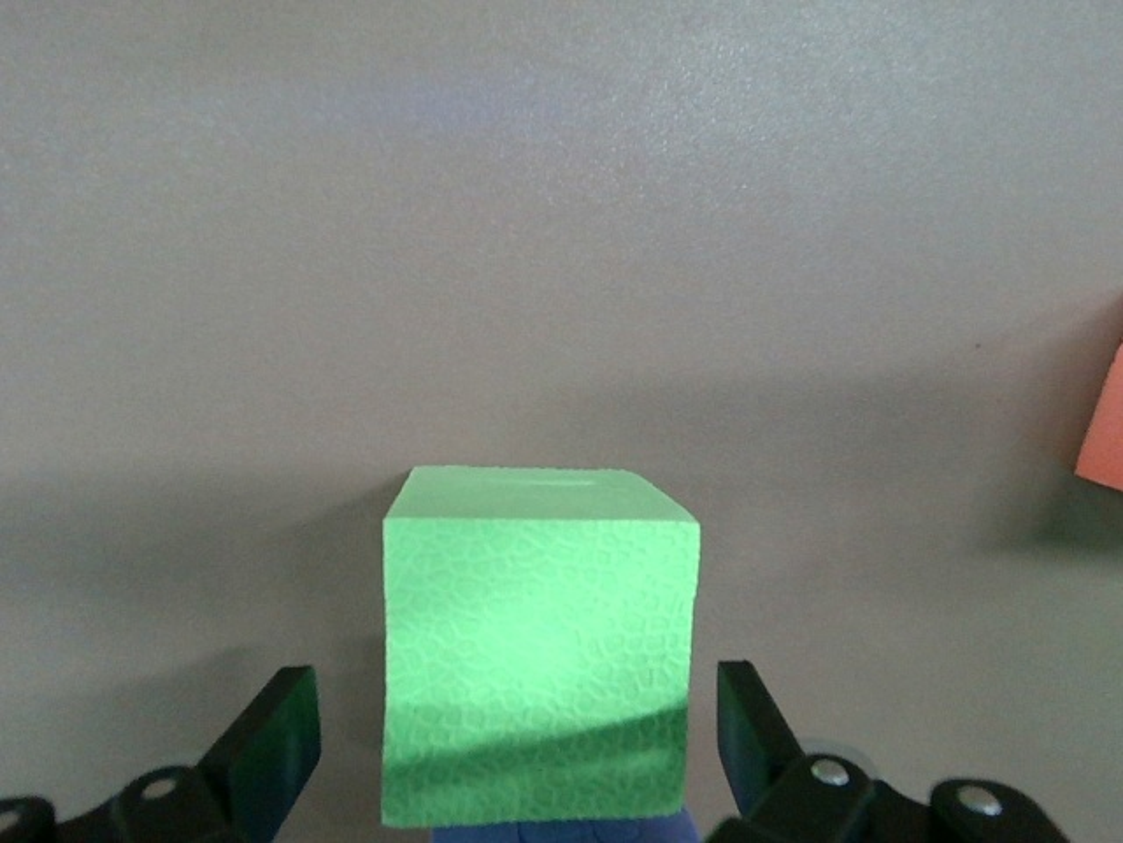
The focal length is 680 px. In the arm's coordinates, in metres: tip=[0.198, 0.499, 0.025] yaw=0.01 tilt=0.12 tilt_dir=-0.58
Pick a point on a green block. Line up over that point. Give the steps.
Green block: at (536, 640)
Going straight down, the gripper lands at: (521, 671)
Gap right in the image ≈ 0.002 m
Gap up in the image ≈ 0.023 m
Image right, in the arm's axes = (cos(yaw), sin(yaw)) = (cos(0.01), sin(0.01)) = (1.000, 0.010)
Image up, in the arm's axes = (-sin(yaw), cos(yaw)) = (-0.010, 1.000)
Move = gap right × image right + gap up × image up = 0.002 × (1.000, 0.010) + 0.023 × (-0.010, 1.000) = (0.002, 0.023) m
New position = tip + move = (0.198, 0.499) + (0.002, 0.023) = (0.200, 0.522) m
Length of the move = √(0.002² + 0.023²) = 0.023 m
Lined up before moving (within 0.02 m)? 0.023 ≥ 0.02, so no
